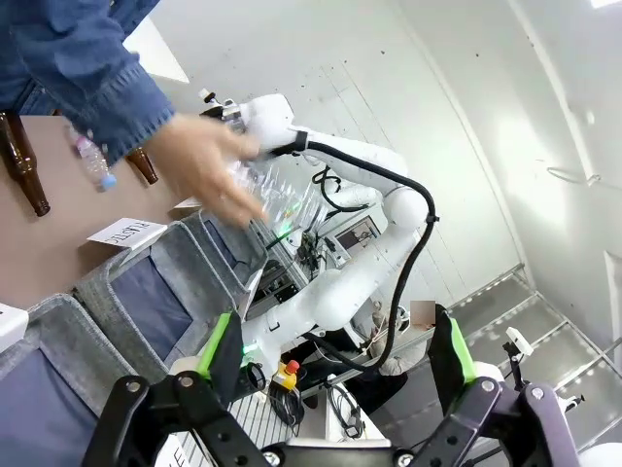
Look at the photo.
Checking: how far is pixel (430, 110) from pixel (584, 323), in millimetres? Somewhere around 2653 millimetres.
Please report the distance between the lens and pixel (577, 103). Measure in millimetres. Close to 1552 millimetres.
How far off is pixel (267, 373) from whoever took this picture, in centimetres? About 102.2 centimetres.
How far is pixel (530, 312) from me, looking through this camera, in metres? Maybe 3.108 metres.
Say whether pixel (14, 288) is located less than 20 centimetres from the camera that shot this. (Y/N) N
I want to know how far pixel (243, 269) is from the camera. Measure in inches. Maybe 39.8 inches.
